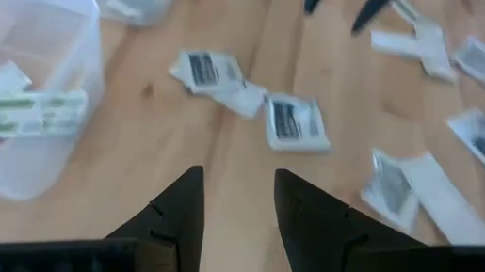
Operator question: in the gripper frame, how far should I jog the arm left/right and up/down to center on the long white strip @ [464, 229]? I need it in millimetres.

right by 188 mm; down by 103 mm

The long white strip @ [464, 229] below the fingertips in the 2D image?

yes

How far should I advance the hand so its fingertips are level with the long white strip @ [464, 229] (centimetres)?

10.3 cm

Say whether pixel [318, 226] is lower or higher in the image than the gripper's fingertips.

lower

